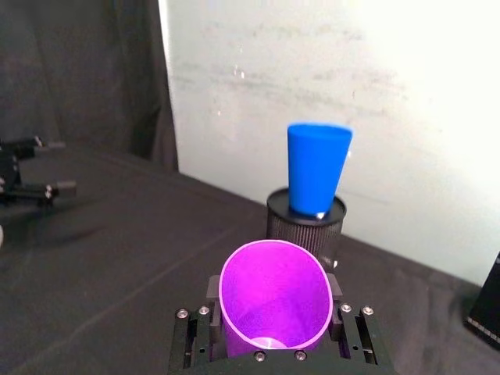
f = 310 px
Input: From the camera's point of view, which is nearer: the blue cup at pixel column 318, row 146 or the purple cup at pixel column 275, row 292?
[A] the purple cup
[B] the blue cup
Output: A
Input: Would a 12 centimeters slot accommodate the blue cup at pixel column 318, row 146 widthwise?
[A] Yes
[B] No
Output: A
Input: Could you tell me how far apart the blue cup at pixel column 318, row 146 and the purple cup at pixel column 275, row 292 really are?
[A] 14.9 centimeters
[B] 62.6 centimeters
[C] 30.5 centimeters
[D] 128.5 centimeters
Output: A
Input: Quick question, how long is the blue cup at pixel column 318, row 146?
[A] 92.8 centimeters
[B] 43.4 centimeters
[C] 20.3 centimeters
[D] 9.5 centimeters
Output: D
